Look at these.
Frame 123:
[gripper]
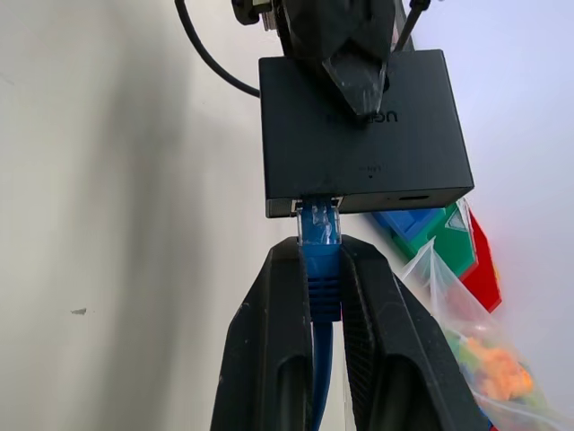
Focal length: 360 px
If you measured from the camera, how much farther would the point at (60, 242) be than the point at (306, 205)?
58 mm

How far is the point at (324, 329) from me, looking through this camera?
89 mm

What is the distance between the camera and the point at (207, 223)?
233 mm

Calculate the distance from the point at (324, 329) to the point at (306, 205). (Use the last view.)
33 mm

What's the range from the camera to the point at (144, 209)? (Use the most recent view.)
200 mm

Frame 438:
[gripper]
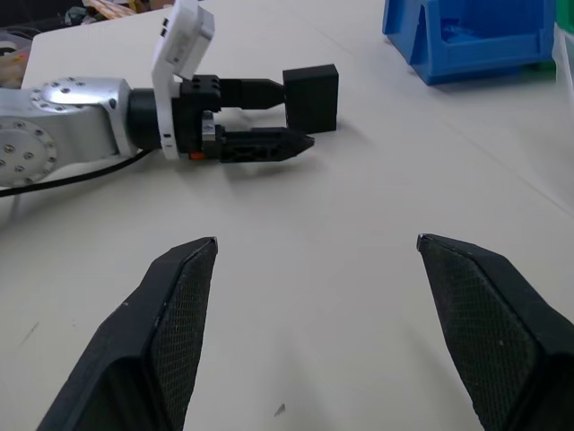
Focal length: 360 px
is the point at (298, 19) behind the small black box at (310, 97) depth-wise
yep

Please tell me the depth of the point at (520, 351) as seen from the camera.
60 mm

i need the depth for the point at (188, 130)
273 mm

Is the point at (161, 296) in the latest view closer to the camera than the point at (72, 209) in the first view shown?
yep

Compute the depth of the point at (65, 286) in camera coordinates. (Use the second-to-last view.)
151 mm

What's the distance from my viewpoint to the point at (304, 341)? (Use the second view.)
186 mm

